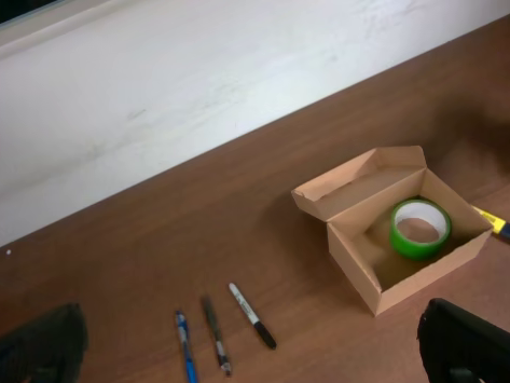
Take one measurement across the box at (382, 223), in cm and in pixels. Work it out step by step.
Real size ≈ 20.6 cm
Edges: (335, 257), (443, 182)
Size in the image = sqrt((443 - 335)^2 + (257 - 182)^2) = 131 px
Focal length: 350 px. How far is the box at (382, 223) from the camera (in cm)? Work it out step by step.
Distance = focal length * real size / size in the image = 350 * 20.6 / 131 = 55.0 cm
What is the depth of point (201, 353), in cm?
56.7
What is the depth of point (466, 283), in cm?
54.5
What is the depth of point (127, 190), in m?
0.819
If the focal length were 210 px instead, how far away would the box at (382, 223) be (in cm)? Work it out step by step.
Distance = focal length * real size / size in the image = 210 * 20.6 / 131 = 33.0 cm
